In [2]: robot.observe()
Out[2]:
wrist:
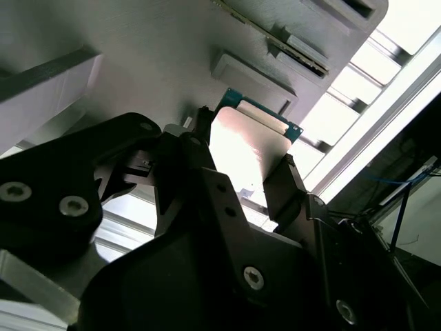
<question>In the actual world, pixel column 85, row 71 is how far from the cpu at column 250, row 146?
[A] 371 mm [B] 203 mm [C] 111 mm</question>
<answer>[C] 111 mm</answer>
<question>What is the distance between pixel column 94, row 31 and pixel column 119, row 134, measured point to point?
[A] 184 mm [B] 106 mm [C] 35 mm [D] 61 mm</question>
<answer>[B] 106 mm</answer>
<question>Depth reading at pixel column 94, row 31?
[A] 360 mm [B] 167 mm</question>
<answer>[B] 167 mm</answer>
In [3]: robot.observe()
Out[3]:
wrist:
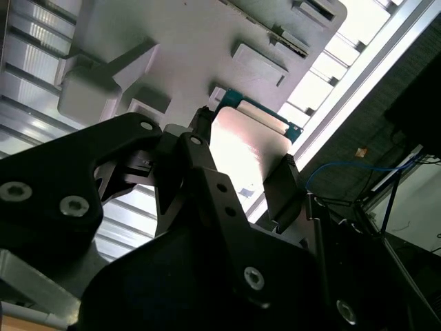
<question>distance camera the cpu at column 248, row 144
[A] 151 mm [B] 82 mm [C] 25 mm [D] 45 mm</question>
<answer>[A] 151 mm</answer>
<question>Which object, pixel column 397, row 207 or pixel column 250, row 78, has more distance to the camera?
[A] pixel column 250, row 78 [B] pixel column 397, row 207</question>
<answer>[B] pixel column 397, row 207</answer>
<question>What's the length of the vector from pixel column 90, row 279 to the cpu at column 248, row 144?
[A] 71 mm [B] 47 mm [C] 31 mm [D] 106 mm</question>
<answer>[D] 106 mm</answer>
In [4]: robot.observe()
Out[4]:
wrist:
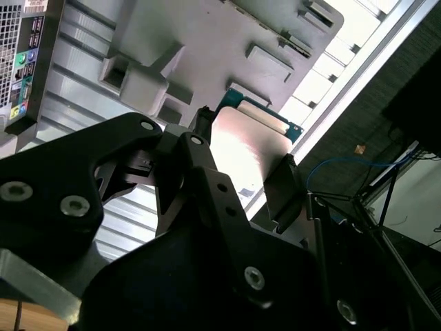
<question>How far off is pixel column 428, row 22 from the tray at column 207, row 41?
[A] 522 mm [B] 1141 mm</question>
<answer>[B] 1141 mm</answer>
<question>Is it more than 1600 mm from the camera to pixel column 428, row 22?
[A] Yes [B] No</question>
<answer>[B] No</answer>
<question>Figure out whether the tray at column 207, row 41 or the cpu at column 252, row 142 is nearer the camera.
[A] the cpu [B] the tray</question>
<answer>[A] the cpu</answer>
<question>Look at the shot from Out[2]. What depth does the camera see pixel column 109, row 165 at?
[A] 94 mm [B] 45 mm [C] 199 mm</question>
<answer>[A] 94 mm</answer>
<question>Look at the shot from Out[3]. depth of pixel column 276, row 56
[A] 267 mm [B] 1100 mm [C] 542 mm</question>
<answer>[A] 267 mm</answer>
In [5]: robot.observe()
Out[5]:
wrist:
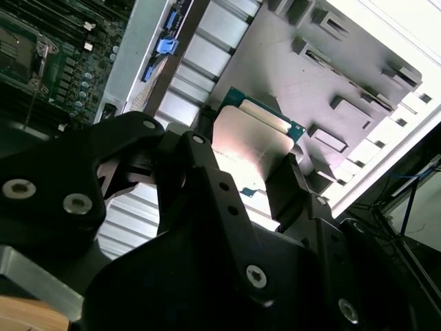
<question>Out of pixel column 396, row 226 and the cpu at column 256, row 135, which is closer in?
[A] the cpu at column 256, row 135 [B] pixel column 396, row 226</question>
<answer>[A] the cpu at column 256, row 135</answer>
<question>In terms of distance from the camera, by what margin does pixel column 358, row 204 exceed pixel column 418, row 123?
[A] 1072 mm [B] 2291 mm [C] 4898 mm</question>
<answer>[A] 1072 mm</answer>
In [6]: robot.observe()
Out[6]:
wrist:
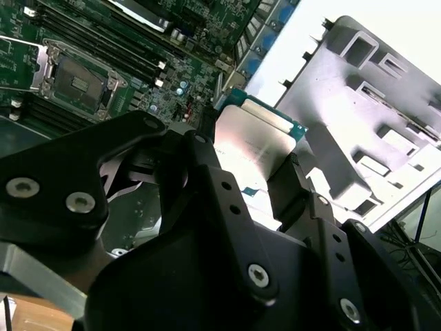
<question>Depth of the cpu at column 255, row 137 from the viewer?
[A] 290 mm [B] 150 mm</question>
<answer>[B] 150 mm</answer>
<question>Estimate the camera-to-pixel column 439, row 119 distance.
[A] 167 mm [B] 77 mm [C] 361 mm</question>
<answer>[C] 361 mm</answer>
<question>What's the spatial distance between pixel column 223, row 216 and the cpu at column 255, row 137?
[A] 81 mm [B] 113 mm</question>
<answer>[A] 81 mm</answer>
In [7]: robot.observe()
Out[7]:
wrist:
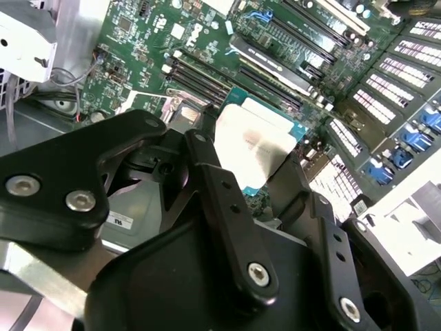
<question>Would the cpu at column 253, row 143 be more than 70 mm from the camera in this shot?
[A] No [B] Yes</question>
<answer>[B] Yes</answer>
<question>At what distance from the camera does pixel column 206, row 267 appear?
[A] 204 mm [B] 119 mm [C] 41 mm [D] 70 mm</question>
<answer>[D] 70 mm</answer>
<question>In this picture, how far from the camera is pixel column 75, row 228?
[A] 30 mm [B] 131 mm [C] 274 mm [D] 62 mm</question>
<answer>[D] 62 mm</answer>
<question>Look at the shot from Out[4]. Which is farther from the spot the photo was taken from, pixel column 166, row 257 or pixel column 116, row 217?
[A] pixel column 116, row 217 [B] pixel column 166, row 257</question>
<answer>[A] pixel column 116, row 217</answer>
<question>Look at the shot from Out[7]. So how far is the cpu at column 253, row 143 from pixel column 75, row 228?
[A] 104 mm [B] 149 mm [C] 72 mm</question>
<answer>[A] 104 mm</answer>
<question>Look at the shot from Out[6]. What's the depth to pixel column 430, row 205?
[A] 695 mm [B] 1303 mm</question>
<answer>[B] 1303 mm</answer>
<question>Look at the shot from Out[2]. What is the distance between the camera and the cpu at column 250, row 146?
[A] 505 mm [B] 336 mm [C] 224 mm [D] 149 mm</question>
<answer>[D] 149 mm</answer>
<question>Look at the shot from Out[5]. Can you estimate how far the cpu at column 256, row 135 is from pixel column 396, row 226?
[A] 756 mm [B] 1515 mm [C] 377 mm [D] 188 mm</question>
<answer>[B] 1515 mm</answer>
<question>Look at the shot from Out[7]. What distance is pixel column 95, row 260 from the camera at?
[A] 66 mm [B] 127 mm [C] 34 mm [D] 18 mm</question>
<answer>[A] 66 mm</answer>
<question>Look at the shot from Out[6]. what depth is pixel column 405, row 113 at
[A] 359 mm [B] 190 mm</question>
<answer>[A] 359 mm</answer>
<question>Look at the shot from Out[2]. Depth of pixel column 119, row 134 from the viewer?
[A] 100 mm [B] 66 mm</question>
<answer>[A] 100 mm</answer>
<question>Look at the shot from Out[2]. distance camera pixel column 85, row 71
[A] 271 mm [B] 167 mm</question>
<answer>[B] 167 mm</answer>
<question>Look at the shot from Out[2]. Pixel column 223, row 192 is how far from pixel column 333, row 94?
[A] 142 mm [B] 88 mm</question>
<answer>[A] 142 mm</answer>
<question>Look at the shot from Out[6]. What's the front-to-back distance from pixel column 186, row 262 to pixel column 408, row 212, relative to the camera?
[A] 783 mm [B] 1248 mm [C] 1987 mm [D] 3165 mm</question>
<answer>[B] 1248 mm</answer>
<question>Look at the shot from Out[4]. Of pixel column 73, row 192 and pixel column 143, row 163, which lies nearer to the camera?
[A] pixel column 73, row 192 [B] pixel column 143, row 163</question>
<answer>[A] pixel column 73, row 192</answer>
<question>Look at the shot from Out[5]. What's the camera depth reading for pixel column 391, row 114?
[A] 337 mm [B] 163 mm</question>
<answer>[A] 337 mm</answer>
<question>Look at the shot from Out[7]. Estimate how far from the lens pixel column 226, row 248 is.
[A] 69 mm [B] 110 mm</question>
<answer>[A] 69 mm</answer>
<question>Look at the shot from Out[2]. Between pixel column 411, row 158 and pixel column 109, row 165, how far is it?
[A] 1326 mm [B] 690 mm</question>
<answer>[A] 1326 mm</answer>
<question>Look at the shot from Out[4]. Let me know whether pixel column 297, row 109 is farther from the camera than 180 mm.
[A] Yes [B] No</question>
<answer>[A] Yes</answer>
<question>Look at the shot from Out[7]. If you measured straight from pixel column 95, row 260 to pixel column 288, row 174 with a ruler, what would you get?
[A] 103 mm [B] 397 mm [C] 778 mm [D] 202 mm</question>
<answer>[A] 103 mm</answer>
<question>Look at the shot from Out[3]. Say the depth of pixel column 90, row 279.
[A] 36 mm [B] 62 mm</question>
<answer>[B] 62 mm</answer>
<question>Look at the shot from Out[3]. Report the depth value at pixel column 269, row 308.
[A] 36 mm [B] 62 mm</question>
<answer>[B] 62 mm</answer>
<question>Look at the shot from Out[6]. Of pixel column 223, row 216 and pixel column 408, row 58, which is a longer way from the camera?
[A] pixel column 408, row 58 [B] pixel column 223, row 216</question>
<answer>[A] pixel column 408, row 58</answer>
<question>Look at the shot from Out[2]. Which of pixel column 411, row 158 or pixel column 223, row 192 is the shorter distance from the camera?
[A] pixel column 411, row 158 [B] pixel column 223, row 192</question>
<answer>[B] pixel column 223, row 192</answer>
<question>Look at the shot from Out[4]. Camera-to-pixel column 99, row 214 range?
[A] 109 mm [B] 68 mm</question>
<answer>[B] 68 mm</answer>
